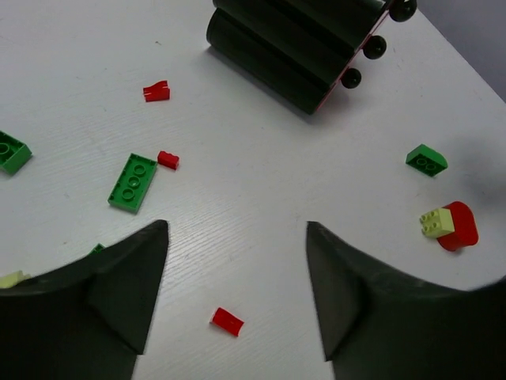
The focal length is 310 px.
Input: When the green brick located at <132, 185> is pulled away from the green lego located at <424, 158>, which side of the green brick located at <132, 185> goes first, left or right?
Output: left
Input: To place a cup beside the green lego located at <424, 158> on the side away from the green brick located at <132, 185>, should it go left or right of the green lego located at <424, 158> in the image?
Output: right
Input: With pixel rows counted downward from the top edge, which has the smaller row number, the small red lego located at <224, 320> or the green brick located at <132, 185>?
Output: the green brick
